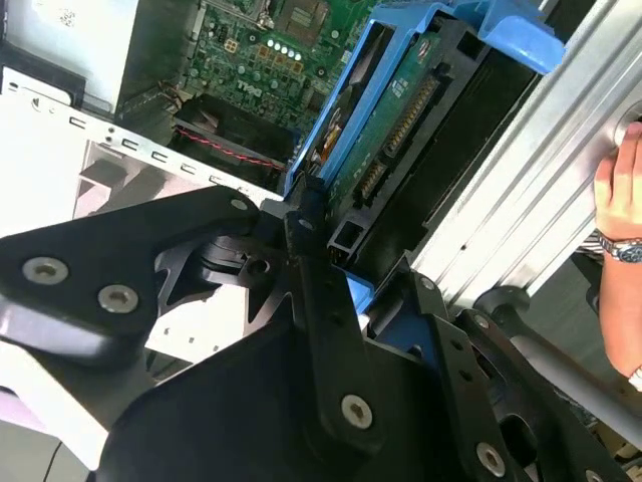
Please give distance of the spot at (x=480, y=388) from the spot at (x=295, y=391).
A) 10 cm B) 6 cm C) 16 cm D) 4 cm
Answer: D
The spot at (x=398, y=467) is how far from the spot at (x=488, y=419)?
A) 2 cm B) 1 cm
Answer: A
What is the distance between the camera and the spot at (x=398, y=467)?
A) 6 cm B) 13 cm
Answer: A
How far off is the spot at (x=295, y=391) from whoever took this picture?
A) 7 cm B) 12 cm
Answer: A
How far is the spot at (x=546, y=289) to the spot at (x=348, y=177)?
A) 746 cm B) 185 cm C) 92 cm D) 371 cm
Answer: B
